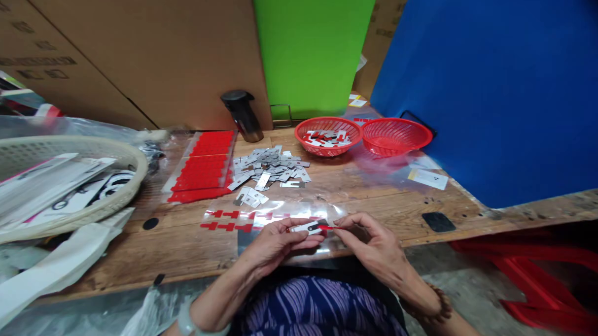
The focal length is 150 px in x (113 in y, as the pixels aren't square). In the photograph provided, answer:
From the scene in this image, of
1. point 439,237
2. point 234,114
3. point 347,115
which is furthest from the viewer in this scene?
point 347,115

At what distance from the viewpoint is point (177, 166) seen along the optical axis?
453 millimetres

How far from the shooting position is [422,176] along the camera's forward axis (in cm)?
40.6

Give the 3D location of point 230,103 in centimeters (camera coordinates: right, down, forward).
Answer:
(-17.6, -21.9, 39.3)

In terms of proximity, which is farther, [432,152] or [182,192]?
[432,152]

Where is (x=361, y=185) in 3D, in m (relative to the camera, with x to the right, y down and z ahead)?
(0.157, 0.060, 0.393)

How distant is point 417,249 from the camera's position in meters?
0.904

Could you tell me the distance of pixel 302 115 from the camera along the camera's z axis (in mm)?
591

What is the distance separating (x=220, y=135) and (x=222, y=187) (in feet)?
0.927

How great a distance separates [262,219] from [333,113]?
0.522m

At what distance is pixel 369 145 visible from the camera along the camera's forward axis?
0.474m

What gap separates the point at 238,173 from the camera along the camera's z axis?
0.427 meters

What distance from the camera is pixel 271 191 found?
15.22 inches

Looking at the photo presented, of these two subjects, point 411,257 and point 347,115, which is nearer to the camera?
point 347,115

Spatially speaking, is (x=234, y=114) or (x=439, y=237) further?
(x=234, y=114)

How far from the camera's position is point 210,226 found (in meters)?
0.333

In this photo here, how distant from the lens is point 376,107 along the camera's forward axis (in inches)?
23.70

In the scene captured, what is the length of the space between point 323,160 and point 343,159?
0.061 m

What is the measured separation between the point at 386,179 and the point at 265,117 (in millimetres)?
442

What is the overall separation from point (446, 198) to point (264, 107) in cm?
57.6

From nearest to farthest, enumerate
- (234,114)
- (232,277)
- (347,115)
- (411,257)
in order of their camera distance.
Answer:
(232,277) < (234,114) < (347,115) < (411,257)

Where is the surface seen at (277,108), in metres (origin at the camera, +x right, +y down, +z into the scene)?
(-0.080, -0.289, 0.563)

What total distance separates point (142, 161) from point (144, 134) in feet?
0.920
